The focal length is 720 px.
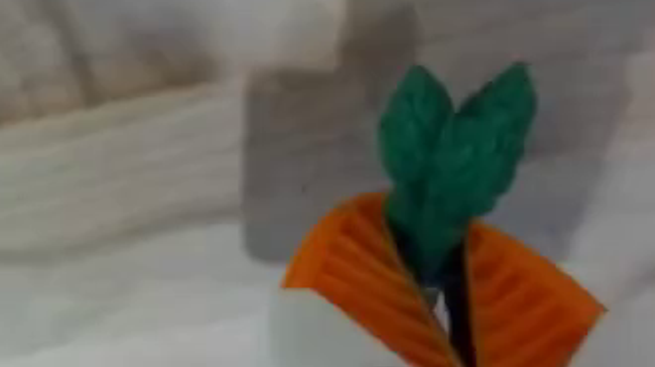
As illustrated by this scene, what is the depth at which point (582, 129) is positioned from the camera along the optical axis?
22.8 centimetres

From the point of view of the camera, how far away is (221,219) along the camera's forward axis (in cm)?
23.1

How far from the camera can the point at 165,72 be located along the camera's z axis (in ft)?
0.69

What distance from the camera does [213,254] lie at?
23.7 centimetres

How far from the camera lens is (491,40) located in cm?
21.3

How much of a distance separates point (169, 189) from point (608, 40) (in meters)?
0.13

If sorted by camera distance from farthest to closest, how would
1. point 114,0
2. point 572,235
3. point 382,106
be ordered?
point 572,235, point 382,106, point 114,0

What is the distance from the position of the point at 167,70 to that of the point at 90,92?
0.02 m

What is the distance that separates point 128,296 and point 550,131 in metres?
0.14

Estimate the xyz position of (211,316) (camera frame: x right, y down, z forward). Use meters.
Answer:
(-0.041, 0.046, 0.247)

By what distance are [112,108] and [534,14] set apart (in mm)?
122

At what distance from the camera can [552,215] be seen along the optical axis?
24.0 centimetres

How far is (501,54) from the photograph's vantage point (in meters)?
0.22

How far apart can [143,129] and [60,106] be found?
0.03 metres

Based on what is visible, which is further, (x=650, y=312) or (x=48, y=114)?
(x=650, y=312)

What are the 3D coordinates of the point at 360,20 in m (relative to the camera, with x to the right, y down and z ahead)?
(0.008, -0.045, 0.208)

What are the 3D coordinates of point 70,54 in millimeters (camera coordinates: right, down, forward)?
(-74, -37, 204)

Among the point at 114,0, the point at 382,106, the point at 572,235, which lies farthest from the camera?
the point at 572,235

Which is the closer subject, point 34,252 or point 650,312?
point 34,252

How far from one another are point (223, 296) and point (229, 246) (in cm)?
2.0

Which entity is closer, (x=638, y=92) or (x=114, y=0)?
(x=114, y=0)

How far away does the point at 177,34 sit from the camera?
205 millimetres

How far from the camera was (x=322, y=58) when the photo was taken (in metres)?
0.21
